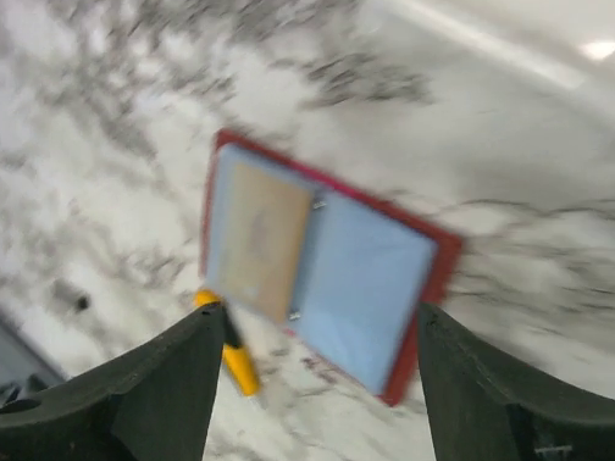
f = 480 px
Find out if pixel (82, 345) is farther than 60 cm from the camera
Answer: No
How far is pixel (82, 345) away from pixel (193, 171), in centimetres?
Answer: The distance is about 27.7 cm.
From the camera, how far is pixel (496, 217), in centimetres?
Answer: 20.0 cm.
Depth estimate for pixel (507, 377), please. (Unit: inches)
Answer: Its depth is about 3.2 in.
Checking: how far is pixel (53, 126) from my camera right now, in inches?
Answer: Depth: 16.4 in.
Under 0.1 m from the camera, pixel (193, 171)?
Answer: No
